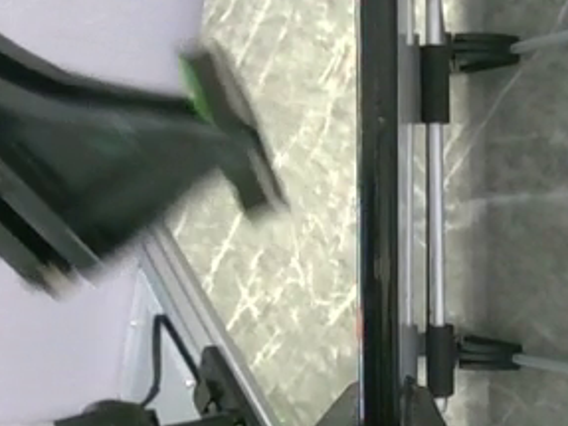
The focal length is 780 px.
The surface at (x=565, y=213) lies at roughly 34.6 centimeters from the camera.
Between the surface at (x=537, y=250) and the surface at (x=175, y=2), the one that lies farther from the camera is the surface at (x=175, y=2).
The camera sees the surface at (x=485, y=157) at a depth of 39.4 centimeters.
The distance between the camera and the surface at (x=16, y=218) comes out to 31.6 centimeters.
